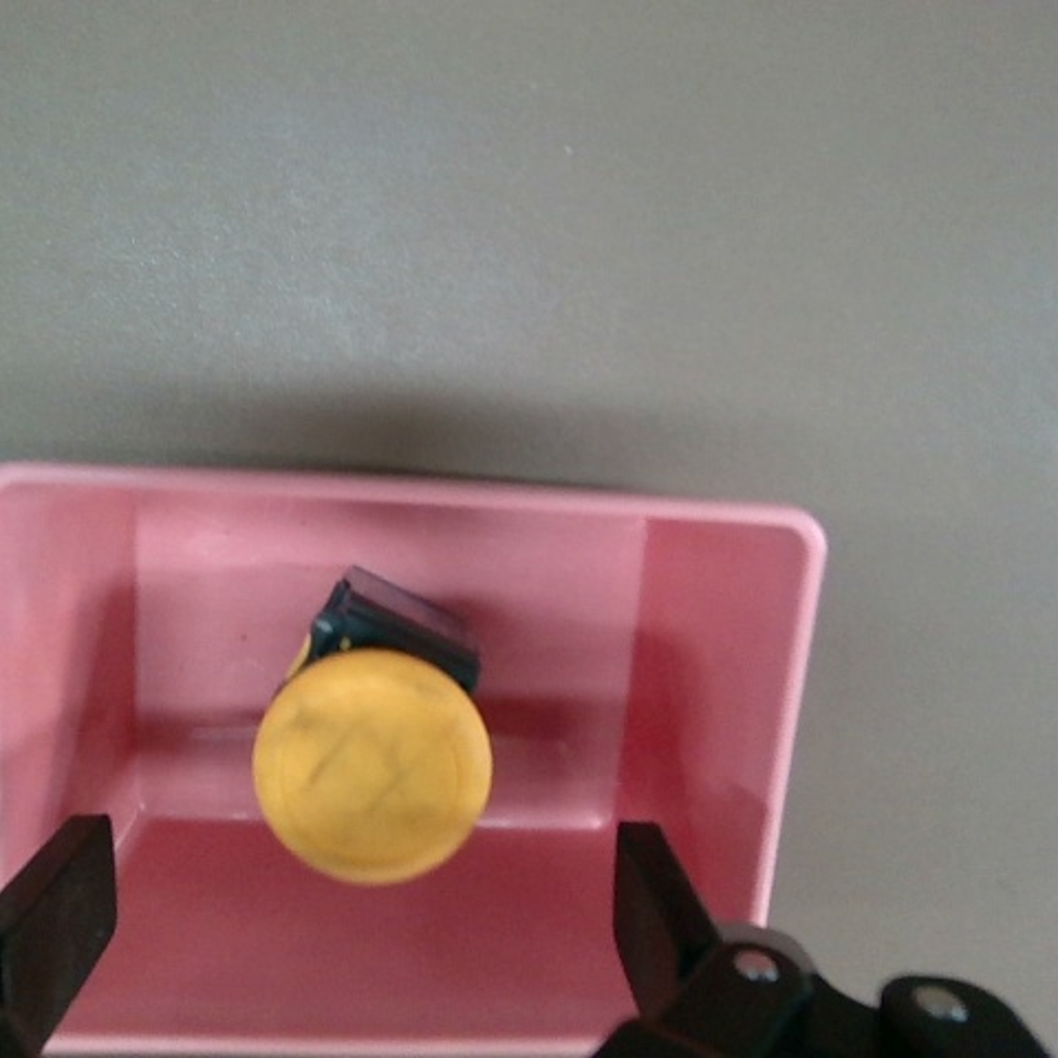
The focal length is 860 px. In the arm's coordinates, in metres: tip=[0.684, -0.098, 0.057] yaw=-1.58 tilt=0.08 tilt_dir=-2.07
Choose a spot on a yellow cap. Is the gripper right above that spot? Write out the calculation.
Yellow cap: at (371, 754)
Where the gripper would land: (369, 732)
Error right in the picture ≈ 0.001 m
Error up in the picture ≈ 0.028 m (measured in the arm's xy plane; from this camera angle, the point appears below the landing spot)
Picture right, in the arm's axes = (cos(yaw), sin(yaw)) = (cos(-1.58), sin(-1.58)) = (-0.009, -1.000)
Picture up, in the arm's axes = (-sin(yaw), cos(yaw)) = (1.000, -0.009)
Move = error right * picture right + error up * picture up = 0.001 * (-0.009, -1.000) + 0.028 * (1.000, -0.009) = (0.028, -0.001) m
Goal = tip + move = (0.684, -0.098) + (0.028, -0.001) = (0.712, -0.099) m
Distance to move = sqrt(0.028^2 + (-0.001)^2) = 0.028 m
Lined up (within 0.02 m)? 0.028 >= 0.02, so no
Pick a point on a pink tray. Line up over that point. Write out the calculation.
Pink tray: at (146, 600)
Where the gripper would land: (369, 732)
Error right in the picture ≈ -0.052 m
Error up in the picture ≈ 0.037 m
Picture right, in the arm's axes = (cos(yaw), sin(yaw)) = (cos(-1.58), sin(-1.58)) = (-0.009, -1.000)
Picture up, in the arm's axes = (-sin(yaw), cos(yaw)) = (1.000, -0.009)
Move = error right * picture right + error up * picture up = -0.052 * (-0.009, -1.000) + 0.037 * (1.000, -0.009) = (0.037, 0.052) m
Goal = tip + move = (0.684, -0.098) + (0.037, 0.052) = (0.721, -0.046) m
Distance to move = sqrt(0.037^2 + 0.052^2) = 0.064 m
Lined up before moving (within 0.02 m)? 0.064 >= 0.02, so no
